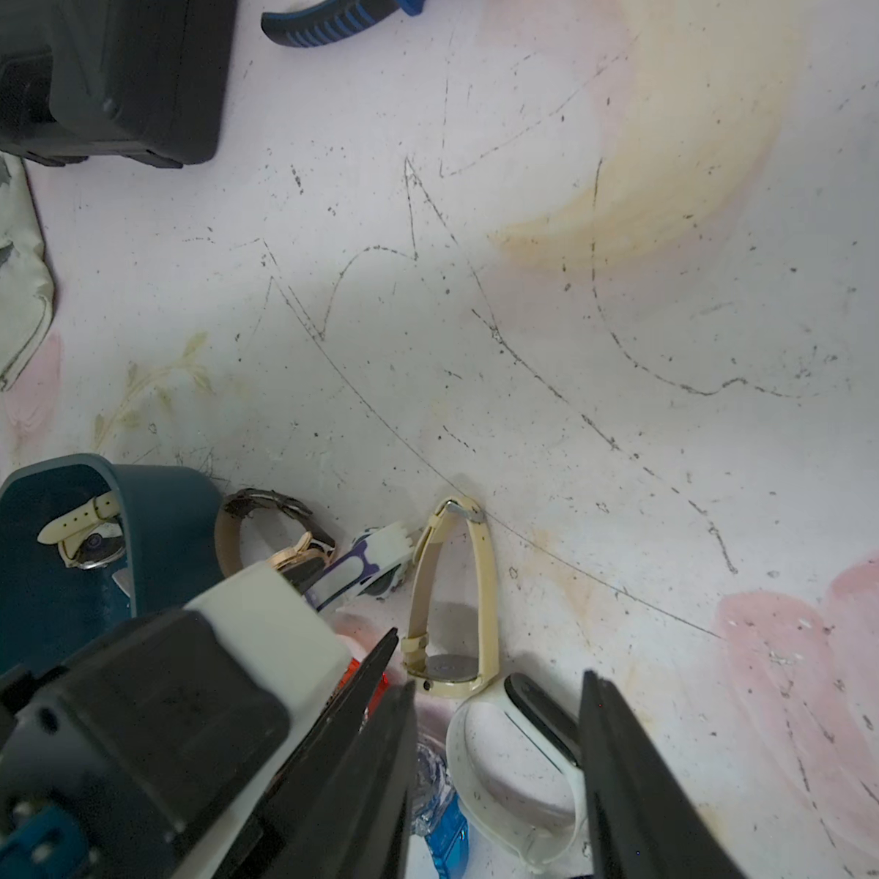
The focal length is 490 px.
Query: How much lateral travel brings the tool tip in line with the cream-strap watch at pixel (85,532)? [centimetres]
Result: 26.2 centimetres left
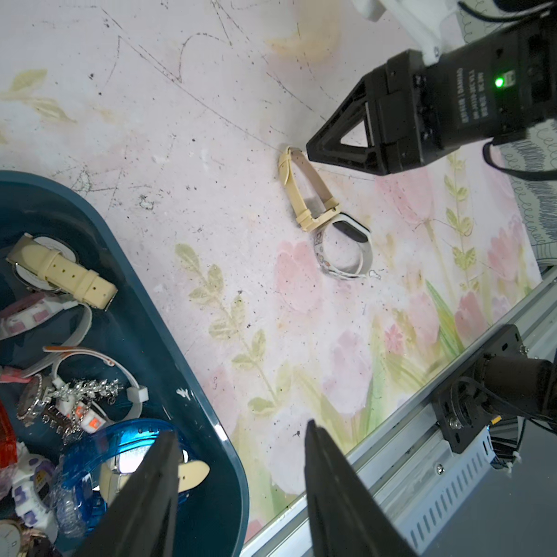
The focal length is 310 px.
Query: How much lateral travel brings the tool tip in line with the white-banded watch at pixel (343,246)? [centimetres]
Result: 10.8 centimetres right
